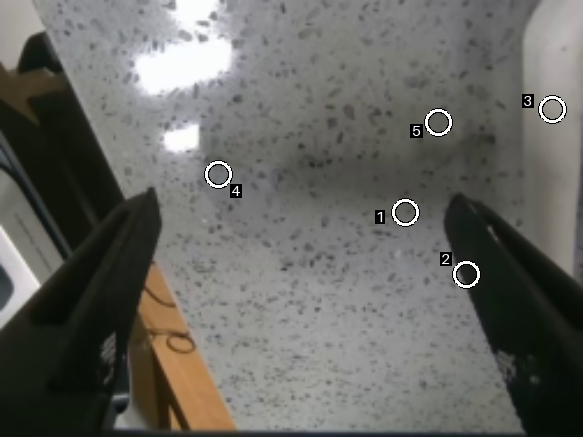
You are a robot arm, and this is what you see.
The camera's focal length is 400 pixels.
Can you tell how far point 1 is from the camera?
6.0 in

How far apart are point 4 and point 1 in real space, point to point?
2.9 in

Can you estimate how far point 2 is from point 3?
2.5 in

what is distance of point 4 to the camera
6.0 in

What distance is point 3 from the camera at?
5.1 in

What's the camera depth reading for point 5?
5.3 in

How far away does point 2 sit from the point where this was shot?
4.6 in

